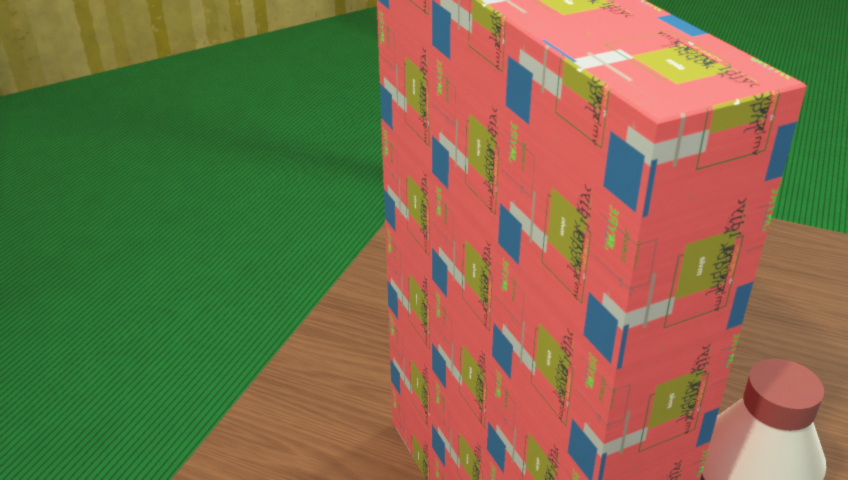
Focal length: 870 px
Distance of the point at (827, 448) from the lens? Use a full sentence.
The distance between the lens and the point at (827, 448) is 52.0 cm.
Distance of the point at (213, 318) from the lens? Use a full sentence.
The distance between the lens and the point at (213, 318) is 192.3 cm.
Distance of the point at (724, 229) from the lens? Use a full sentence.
The distance between the lens and the point at (724, 229) is 26.2 cm.
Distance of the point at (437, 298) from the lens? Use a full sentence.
The distance between the lens and the point at (437, 298) is 40.9 cm.
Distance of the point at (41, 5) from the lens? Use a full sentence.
The distance between the lens and the point at (41, 5) is 276.6 cm.
